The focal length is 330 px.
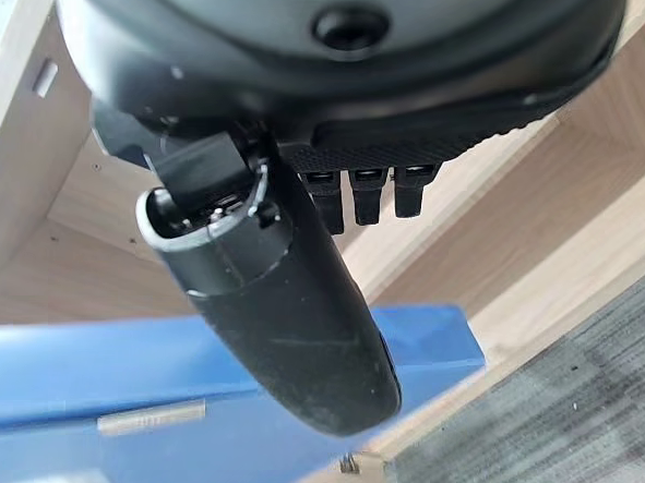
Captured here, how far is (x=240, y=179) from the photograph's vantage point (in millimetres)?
58

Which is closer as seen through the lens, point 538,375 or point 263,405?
point 263,405

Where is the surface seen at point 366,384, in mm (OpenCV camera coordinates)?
(11, 35, 79)

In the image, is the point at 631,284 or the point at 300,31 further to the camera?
the point at 631,284

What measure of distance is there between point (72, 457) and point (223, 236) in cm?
14.1

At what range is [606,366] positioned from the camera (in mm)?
528

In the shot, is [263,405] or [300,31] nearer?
[300,31]

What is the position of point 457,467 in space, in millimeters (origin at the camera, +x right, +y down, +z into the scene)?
(265, 442, 628)

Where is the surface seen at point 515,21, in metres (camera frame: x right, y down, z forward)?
(0.024, -0.028, 0.042)

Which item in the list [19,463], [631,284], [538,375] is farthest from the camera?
[538,375]

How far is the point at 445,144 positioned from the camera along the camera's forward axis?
6.9 centimetres

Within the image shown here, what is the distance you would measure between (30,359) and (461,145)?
0.530ft

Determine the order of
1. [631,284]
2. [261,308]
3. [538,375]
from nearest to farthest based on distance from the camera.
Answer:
[261,308]
[631,284]
[538,375]

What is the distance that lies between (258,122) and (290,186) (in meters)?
0.012

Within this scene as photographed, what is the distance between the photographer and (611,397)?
1.666 feet

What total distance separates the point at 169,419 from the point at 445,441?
27.73 inches

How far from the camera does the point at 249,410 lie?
0.145 m

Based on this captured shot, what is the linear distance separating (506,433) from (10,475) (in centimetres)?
70.4

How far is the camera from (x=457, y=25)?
4.2 cm

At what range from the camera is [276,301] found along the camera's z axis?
0.063 metres

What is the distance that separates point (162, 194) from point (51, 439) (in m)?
0.121

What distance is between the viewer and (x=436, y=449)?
67.2 centimetres

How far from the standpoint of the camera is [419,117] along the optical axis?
0.178 ft
